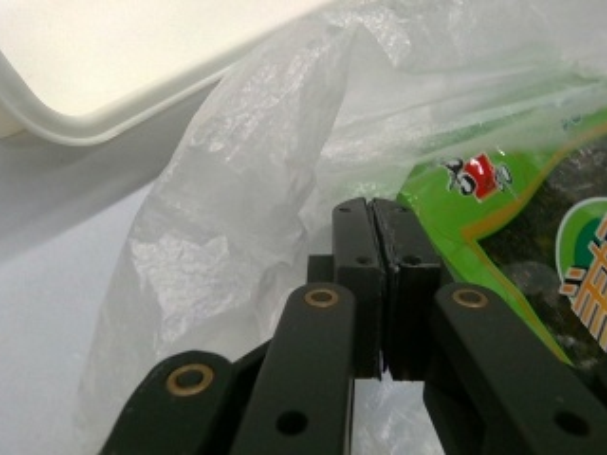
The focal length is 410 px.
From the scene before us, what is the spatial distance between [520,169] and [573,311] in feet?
0.141

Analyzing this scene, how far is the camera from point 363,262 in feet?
0.254

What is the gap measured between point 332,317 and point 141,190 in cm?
8.3

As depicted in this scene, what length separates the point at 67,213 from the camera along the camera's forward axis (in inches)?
4.69

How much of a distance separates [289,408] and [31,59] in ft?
0.478

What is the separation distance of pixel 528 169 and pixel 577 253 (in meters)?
0.028

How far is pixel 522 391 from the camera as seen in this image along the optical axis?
0.159 feet

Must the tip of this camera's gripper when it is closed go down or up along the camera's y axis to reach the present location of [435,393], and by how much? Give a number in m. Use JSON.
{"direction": "down", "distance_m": 0.028}

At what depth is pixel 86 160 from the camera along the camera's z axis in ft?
0.413

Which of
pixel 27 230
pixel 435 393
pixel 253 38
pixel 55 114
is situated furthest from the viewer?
pixel 253 38

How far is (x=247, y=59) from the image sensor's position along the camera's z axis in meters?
0.136

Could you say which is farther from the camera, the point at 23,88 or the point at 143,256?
the point at 143,256

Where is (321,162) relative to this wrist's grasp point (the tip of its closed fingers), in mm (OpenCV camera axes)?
(-11, -21, 8)

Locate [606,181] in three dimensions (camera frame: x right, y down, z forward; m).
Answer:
(0.097, -0.015, 0.125)

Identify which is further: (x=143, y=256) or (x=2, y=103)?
(x=143, y=256)

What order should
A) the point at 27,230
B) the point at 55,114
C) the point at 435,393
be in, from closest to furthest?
1. the point at 435,393
2. the point at 55,114
3. the point at 27,230

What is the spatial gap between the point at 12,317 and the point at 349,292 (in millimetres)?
89

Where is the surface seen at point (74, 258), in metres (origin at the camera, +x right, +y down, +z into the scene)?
(-0.062, 0.008, 0.115)

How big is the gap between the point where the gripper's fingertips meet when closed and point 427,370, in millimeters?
42

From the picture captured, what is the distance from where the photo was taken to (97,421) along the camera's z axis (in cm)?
10.1

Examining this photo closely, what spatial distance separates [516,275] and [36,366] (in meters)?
0.123

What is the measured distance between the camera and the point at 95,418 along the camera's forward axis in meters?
0.101

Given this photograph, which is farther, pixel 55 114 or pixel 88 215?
pixel 88 215

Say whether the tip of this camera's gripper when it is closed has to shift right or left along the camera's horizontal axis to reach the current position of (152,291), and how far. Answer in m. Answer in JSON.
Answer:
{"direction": "left", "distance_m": 0.053}

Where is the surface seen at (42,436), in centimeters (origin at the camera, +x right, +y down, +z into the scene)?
(-6.0, 4.8, 9.8)

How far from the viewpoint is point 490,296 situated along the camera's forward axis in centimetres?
7.0

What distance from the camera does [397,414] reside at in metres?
0.097
